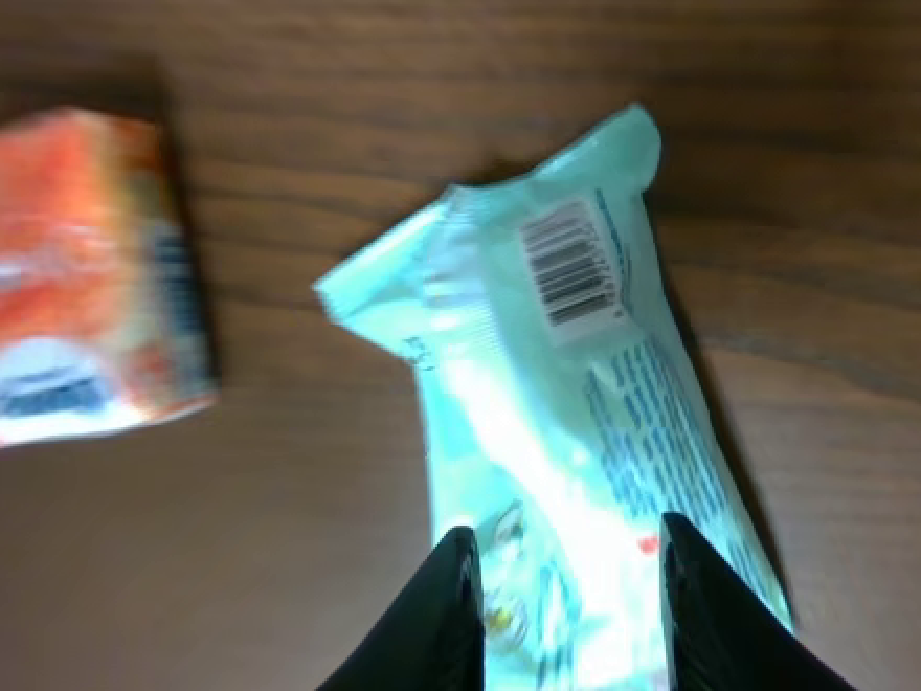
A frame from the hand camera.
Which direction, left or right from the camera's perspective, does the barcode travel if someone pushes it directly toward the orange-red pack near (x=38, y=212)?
Left.
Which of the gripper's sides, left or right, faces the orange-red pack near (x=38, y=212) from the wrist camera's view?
Left.
